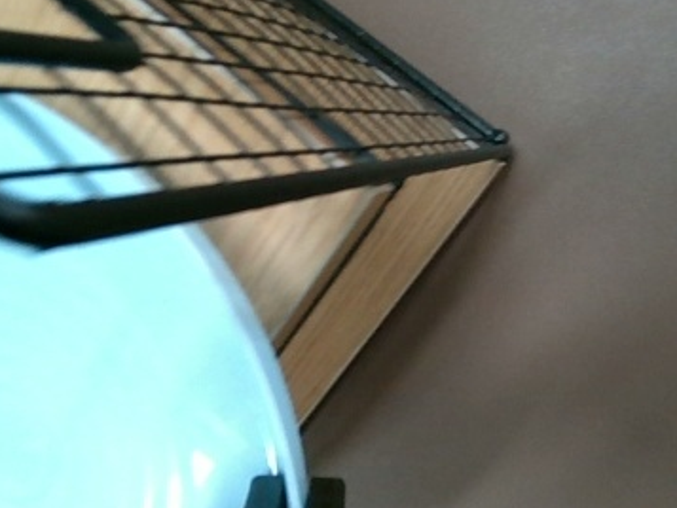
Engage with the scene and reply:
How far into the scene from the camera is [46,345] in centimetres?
17.8

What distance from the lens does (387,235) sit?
0.28 metres

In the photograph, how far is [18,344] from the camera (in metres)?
0.18

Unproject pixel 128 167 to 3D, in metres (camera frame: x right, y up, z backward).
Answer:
(-0.026, 0.011, -0.093)

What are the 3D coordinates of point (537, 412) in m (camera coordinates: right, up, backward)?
(0.083, -0.066, -0.302)

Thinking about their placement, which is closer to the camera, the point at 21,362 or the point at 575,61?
the point at 21,362

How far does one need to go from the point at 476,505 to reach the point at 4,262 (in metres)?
0.23

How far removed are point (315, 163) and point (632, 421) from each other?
0.21 metres

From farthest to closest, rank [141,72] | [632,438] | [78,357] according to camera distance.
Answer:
[632,438], [78,357], [141,72]

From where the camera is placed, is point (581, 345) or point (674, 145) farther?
point (581, 345)

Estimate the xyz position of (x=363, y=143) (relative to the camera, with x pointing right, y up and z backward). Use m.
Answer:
(0.006, 0.025, -0.163)

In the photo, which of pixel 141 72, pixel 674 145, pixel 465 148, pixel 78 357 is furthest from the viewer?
pixel 674 145

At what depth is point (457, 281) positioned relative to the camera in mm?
306

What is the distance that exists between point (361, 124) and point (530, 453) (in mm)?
188

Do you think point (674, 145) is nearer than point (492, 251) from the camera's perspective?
Yes

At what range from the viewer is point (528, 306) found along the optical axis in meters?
0.30

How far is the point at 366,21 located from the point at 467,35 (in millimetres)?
43

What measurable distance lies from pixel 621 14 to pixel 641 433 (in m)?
0.16

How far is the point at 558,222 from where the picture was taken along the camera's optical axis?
0.941ft

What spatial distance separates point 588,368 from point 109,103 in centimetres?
22.7

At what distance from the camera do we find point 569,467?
30.1 cm

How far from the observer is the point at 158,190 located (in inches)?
3.42

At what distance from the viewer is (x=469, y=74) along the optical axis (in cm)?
29.0
